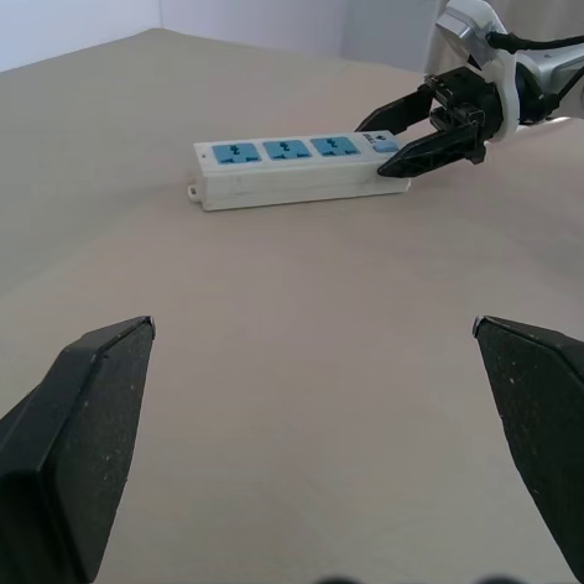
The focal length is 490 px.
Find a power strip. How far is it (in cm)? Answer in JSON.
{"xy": [255, 172], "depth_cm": 36.3}
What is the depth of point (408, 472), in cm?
21.0
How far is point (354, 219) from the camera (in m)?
0.38
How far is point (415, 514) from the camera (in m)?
0.20
